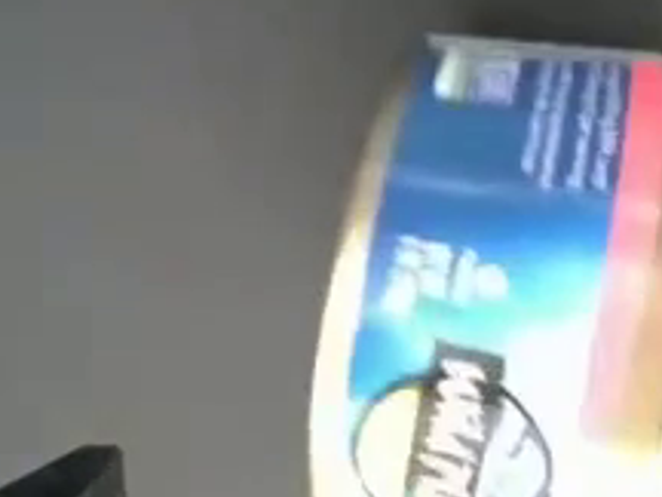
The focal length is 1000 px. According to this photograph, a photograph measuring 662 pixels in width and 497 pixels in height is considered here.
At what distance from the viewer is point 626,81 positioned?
127 mm

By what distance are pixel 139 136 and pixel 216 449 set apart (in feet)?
0.24

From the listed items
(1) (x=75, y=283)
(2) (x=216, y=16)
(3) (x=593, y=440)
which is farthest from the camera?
(1) (x=75, y=283)

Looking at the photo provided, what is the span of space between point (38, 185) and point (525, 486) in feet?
0.42

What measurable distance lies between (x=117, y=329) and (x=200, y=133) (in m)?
0.05

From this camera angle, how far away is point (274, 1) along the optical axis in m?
0.18

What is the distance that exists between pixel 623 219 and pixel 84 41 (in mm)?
117

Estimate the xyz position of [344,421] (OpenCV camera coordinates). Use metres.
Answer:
(0.002, 0.022, 0.125)

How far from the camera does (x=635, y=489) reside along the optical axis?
4.59 inches

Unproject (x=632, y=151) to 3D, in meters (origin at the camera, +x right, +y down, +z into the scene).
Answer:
(0.036, -0.011, 0.119)

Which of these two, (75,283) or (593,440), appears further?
(75,283)

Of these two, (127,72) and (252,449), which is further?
(252,449)

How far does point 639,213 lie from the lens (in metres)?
0.12

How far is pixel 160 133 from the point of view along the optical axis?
0.20 metres

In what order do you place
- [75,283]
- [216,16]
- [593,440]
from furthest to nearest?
[75,283], [216,16], [593,440]

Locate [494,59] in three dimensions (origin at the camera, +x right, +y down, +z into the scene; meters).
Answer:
(0.022, -0.025, 0.135)

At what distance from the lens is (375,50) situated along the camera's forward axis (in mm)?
182

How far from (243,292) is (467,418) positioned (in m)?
0.10

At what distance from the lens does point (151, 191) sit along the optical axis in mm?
202

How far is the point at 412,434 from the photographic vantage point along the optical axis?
0.398ft

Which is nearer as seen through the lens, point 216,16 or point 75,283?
point 216,16

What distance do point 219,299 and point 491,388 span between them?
0.10 metres

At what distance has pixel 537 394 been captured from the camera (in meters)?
0.12
